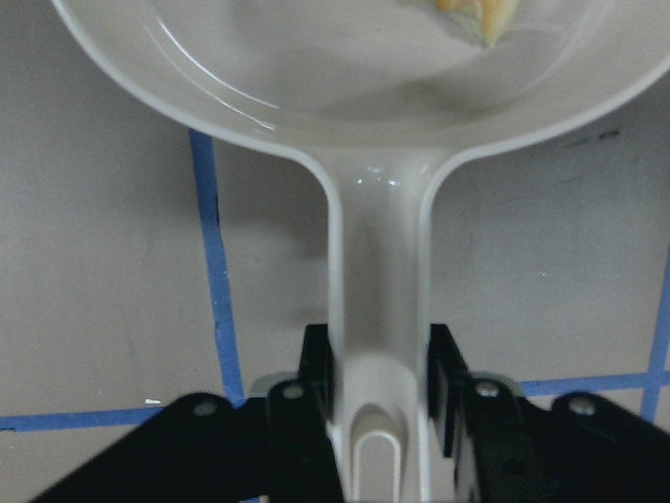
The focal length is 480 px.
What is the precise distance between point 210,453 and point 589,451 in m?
0.075

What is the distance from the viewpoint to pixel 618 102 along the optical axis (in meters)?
0.146

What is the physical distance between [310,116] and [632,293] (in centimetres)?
19.5

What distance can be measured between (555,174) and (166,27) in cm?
18.8

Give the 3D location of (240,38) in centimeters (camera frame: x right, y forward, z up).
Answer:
(-3.8, 18.5, 8.1)

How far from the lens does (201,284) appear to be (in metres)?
0.243

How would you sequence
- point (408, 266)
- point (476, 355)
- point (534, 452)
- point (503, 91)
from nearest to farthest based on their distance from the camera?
point (534, 452)
point (408, 266)
point (503, 91)
point (476, 355)

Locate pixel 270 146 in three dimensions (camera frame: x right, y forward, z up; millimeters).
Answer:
(-21, 147, 32)

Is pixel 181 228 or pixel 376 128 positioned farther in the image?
pixel 181 228

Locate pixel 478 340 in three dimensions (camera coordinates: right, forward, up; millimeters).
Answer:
(74, 257, -47)

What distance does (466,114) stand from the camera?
0.610 feet

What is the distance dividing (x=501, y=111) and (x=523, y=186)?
72 mm

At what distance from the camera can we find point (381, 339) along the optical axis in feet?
0.494

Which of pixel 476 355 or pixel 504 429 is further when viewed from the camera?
pixel 476 355

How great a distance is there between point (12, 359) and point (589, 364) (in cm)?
30.3

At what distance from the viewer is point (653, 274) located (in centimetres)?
25.5

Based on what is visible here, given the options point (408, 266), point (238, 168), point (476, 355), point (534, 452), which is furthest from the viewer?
point (476, 355)

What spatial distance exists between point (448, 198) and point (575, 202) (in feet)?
0.214

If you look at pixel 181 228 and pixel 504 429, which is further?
pixel 181 228

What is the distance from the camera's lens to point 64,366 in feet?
0.810

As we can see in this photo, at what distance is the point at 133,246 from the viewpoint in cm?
23.7

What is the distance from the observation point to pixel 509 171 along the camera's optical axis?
0.789 ft

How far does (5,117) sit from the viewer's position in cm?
22.2
